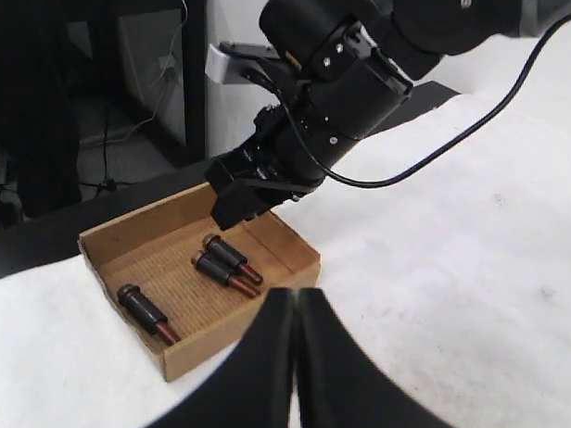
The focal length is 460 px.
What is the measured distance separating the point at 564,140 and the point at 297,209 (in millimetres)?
426

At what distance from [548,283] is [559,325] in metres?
0.05

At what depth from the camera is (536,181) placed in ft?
1.94

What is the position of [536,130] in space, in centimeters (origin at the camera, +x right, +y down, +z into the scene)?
(38.0, -12.8, 69.4)

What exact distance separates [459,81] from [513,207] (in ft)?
0.97

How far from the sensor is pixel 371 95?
299 mm

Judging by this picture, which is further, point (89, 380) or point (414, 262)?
point (414, 262)

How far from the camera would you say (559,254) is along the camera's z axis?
1.616 feet

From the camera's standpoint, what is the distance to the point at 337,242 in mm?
482

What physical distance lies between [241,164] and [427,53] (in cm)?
14.4

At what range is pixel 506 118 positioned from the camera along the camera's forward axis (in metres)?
0.72

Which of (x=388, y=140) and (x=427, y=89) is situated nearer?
(x=388, y=140)

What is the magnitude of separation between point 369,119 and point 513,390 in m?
0.24

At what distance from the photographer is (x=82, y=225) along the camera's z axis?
1.546 ft

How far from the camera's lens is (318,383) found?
7.6 cm

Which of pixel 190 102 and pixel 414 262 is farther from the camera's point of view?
pixel 190 102

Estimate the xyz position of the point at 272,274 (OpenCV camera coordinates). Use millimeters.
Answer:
(-13, 58, 439)

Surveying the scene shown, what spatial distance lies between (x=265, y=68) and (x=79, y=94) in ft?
6.51

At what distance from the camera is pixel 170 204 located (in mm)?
456

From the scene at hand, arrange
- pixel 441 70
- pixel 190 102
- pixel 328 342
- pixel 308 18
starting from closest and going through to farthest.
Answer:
pixel 328 342 < pixel 308 18 < pixel 441 70 < pixel 190 102

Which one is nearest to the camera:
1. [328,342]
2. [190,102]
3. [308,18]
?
[328,342]

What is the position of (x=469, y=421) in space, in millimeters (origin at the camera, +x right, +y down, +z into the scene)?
(136, 153, 349)

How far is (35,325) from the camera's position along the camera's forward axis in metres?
0.38
